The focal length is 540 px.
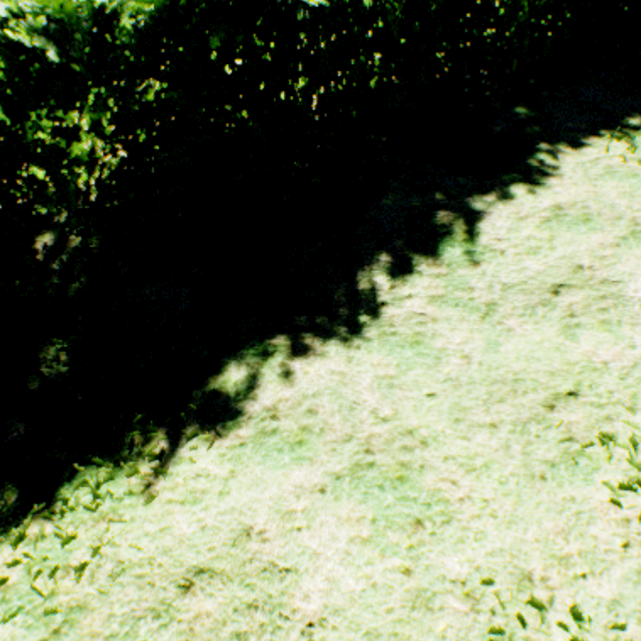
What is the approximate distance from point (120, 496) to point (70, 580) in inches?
22.1

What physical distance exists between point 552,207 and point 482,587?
14.1ft

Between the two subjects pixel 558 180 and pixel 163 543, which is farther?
pixel 558 180

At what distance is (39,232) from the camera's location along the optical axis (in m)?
5.35

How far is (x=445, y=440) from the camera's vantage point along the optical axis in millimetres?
3896

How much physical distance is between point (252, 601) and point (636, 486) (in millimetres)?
2537

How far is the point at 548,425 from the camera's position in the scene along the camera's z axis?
4.09m

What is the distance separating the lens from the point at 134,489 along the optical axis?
3473mm

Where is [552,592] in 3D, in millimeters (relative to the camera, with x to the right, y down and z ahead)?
(1207, 1438, 3057)

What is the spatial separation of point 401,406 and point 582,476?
1222 millimetres

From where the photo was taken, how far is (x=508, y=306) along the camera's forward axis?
16.7 feet

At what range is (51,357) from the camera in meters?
4.31

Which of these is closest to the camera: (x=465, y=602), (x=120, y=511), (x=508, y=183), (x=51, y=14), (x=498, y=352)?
(x=465, y=602)

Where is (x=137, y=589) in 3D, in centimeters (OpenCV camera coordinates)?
(-103, 149, 298)

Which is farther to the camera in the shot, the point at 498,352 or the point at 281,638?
the point at 498,352

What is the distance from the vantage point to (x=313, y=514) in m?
3.31

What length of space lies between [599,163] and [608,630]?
5.67m

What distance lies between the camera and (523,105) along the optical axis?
861 cm

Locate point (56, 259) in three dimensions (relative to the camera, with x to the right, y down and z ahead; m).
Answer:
(-2.50, -0.58, 4.86)

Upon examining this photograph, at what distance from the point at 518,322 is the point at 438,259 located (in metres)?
0.99

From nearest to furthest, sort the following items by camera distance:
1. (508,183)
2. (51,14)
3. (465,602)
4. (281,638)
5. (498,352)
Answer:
(281,638)
(465,602)
(51,14)
(498,352)
(508,183)

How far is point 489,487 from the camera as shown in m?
3.61

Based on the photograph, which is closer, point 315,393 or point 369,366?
point 315,393
